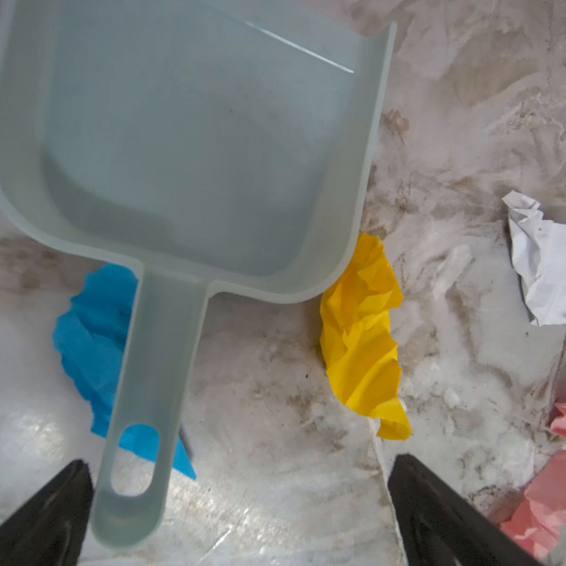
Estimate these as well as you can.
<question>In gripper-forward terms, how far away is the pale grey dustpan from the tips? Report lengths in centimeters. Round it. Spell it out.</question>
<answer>seven centimetres</answer>
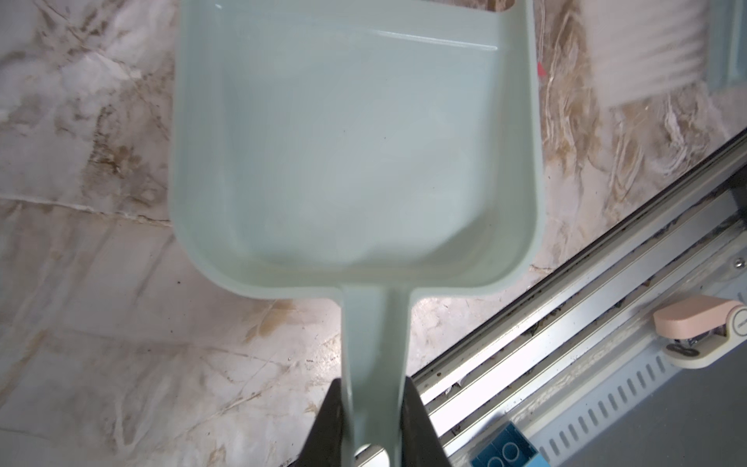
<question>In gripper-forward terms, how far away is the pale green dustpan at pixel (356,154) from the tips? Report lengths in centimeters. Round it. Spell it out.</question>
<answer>five centimetres</answer>
